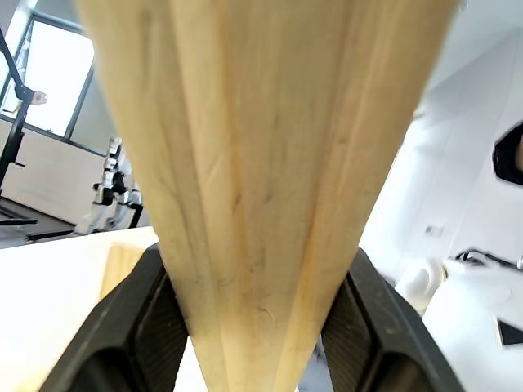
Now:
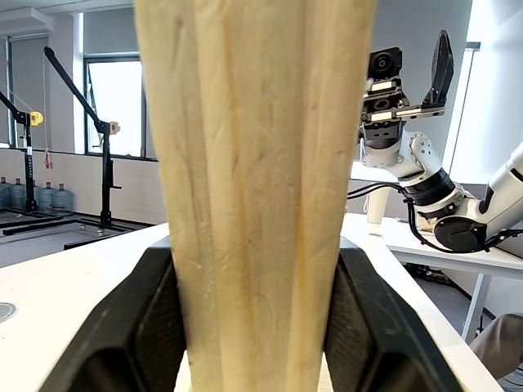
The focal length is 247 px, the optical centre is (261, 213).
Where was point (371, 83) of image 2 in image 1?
hidden
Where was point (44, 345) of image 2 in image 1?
out of view
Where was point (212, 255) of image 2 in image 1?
moved
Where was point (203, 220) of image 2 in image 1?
moved
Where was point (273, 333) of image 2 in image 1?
moved
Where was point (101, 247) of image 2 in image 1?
out of view
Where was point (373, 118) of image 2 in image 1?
hidden
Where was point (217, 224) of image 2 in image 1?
moved
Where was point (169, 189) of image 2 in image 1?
moved
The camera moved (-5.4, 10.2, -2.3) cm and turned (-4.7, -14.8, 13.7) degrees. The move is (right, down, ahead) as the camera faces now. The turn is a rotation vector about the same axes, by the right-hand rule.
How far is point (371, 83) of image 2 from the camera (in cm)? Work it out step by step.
Same point in image 1: hidden, so can't triangulate
Depth by eye ≈ 28.6 cm
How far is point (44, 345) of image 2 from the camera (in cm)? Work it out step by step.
Same point in image 1: out of view, so can't triangulate
Depth by eye ≈ 25.4 cm
